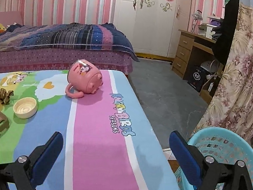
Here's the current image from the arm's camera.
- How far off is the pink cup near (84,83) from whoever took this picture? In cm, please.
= 30.4
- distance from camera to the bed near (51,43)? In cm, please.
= 93.1
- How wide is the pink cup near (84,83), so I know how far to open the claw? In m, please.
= 0.093
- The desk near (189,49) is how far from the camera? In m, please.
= 1.634
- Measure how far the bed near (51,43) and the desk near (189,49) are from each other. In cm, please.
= 177.5
